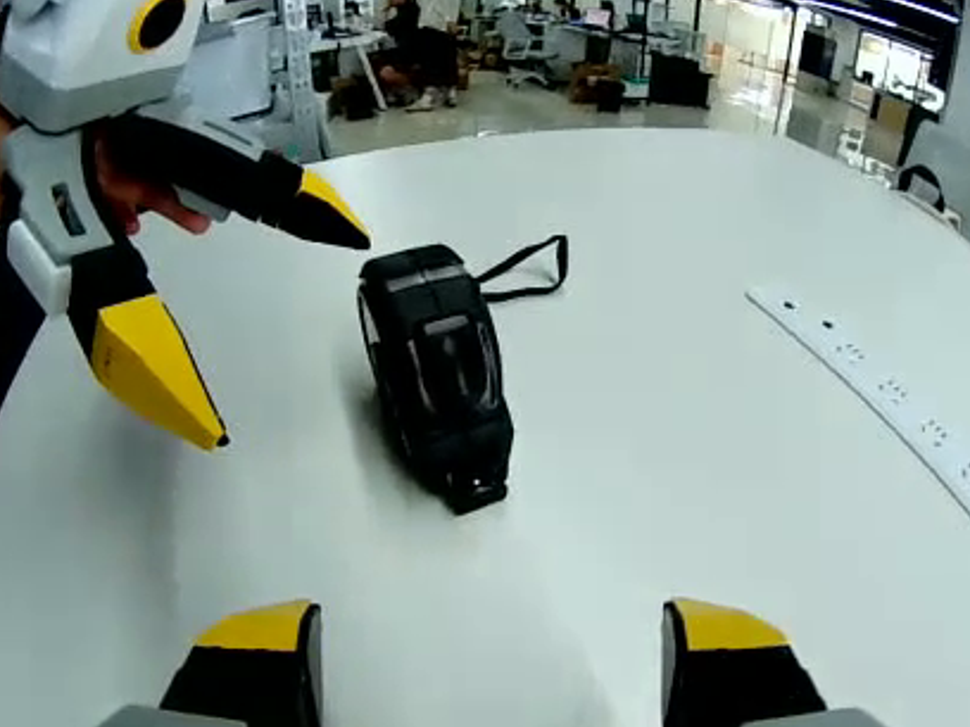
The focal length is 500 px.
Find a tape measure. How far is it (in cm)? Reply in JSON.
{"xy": [438, 369], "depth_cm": 18.5}
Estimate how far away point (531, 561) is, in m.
0.190
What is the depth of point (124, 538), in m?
0.183
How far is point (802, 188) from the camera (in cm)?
55.8
